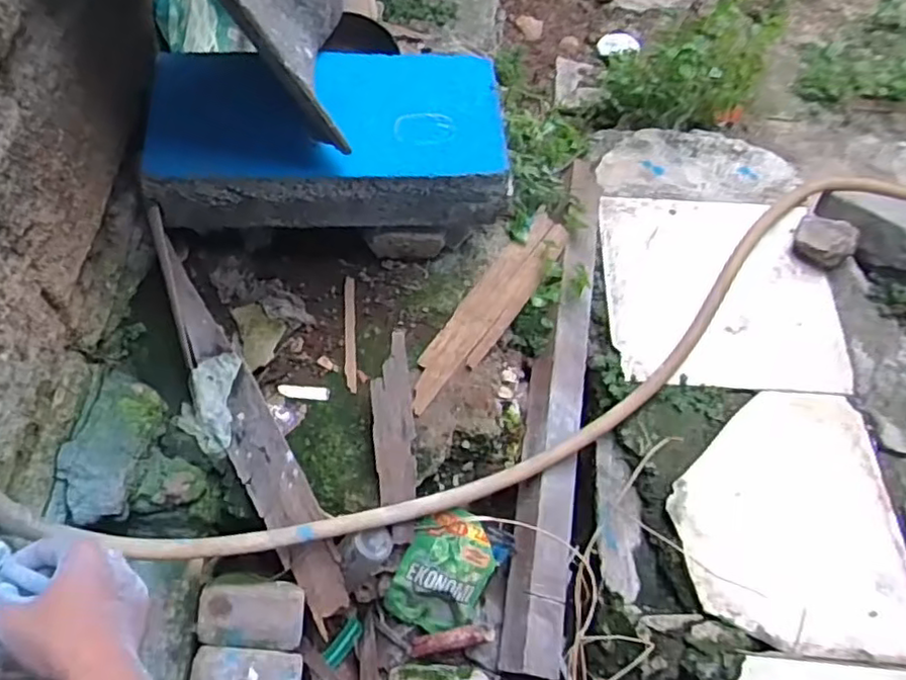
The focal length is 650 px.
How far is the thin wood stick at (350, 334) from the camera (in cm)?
80.2
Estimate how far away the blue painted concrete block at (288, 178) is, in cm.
77.7
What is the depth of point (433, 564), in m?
0.737
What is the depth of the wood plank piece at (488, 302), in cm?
81.4
